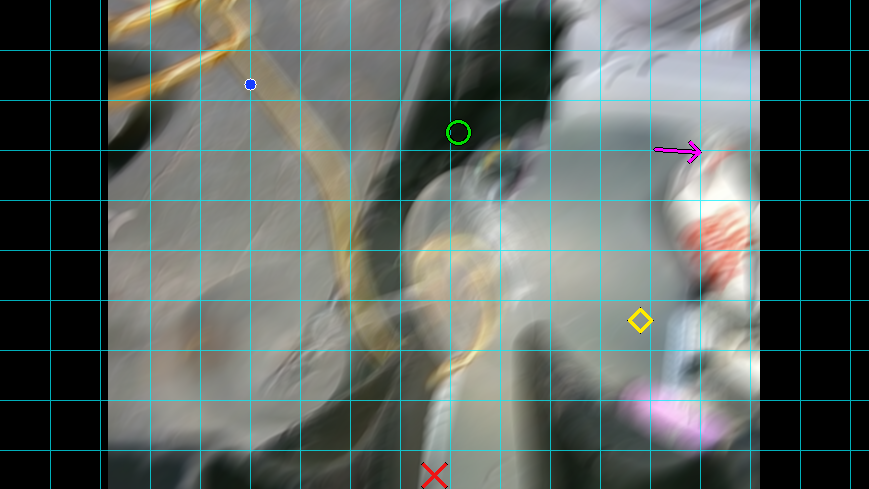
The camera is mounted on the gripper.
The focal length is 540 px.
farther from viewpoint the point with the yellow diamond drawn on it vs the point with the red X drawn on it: the point with the yellow diamond drawn on it
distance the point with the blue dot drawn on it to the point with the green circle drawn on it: 16.9 cm
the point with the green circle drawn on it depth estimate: 47.5 cm
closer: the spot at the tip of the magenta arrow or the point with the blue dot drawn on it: the point with the blue dot drawn on it
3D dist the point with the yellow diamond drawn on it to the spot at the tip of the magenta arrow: 32.9 cm
